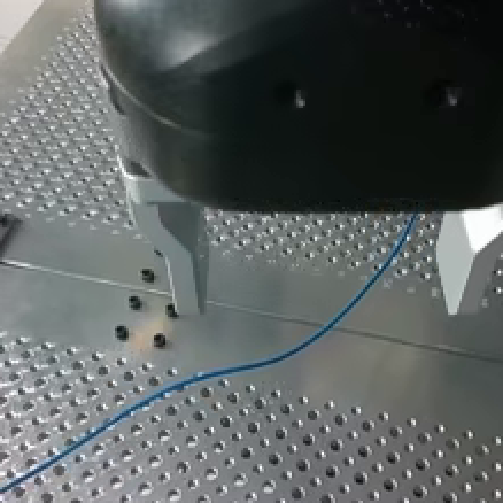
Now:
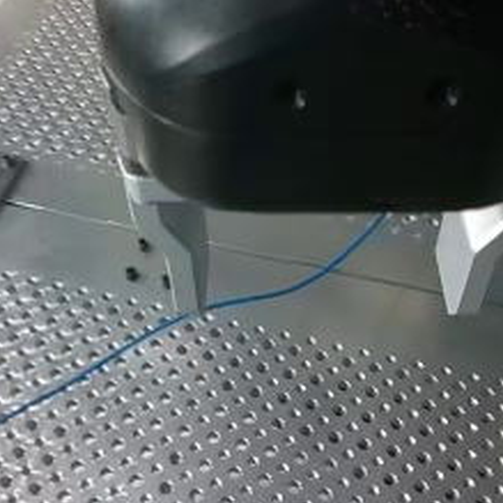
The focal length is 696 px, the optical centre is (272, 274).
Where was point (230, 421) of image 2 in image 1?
[221, 484]
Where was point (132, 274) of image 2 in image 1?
[122, 333]
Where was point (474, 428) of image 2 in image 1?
[468, 488]
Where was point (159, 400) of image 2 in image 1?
[148, 464]
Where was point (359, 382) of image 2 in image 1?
[351, 441]
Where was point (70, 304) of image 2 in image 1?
[59, 364]
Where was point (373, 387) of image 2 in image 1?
[366, 446]
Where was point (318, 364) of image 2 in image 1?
[310, 423]
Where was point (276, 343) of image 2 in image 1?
[268, 402]
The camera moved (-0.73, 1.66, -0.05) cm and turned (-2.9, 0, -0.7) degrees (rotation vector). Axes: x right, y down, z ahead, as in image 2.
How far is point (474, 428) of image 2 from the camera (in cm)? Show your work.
Same point in image 1: (468, 488)
Lens distortion: small
With the camera's turn undone = (468, 488) rotated by (2.9, 0, 0.7) degrees = (463, 452)
Shift in y = 452 - 428 = 24 px
Pixels from centre = 452 - 274 = 178 px
Depth = (focal length × move down - pixels from centre × move ahead) / shift = (696 × 1.66 - 178 × (-0.05)) / 24 = (1155.36 - (-8.9)) / 24 = 1164.26 / 24 = 48.5 cm
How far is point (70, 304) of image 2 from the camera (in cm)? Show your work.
Same point in image 1: (59, 364)
Lens distortion: small
With the camera's turn undone = (59, 364) rotated by (2.9, 0, 0.7) degrees = (59, 326)
Shift in y = 326 - 304 = 22 px
Pixels from centre = 326 - 274 = 52 px
Depth = (focal length × move down - pixels from centre × move ahead) / shift = (696 × 1.66 - 52 × (-0.05)) / 22 = (1155.36 - (-2.6)) / 22 = 1157.96 / 22 = 52.6 cm
